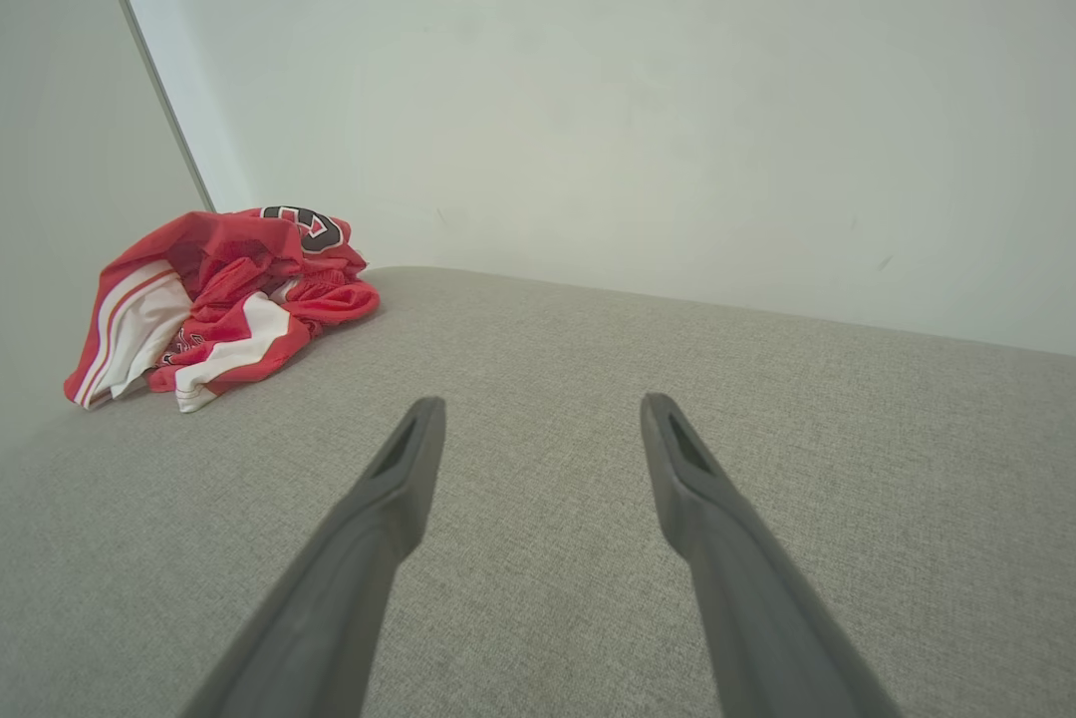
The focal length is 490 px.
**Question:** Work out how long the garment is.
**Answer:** About 0.251 m

